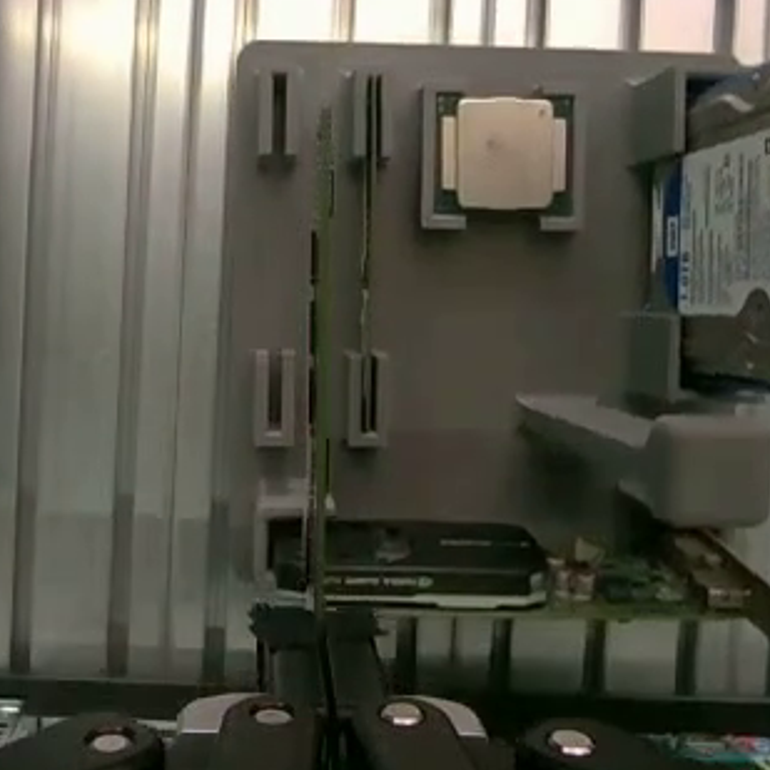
1. Please work out how wide the square metal processor socket is. [m] No need to be exact. Digits only.
0.04
2. Estimate how far from the lens the square metal processor socket is. [m] No need to be exact. Digits only.
0.38
